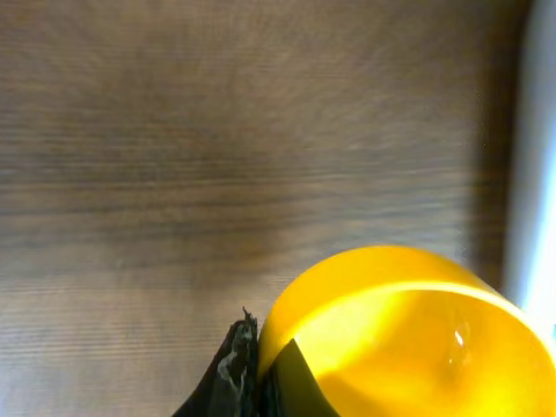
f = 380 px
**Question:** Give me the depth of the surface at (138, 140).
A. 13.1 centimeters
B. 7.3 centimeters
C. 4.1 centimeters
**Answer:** A.

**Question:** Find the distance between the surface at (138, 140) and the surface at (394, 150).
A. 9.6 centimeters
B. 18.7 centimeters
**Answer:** A.

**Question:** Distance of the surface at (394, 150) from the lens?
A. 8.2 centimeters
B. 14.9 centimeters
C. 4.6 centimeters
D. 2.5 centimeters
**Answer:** B.

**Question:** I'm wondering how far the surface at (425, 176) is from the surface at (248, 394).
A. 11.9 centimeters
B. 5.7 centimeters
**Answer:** A.

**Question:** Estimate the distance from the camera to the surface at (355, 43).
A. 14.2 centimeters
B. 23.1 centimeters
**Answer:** A.

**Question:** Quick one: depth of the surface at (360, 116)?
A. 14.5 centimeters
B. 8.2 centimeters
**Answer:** A.

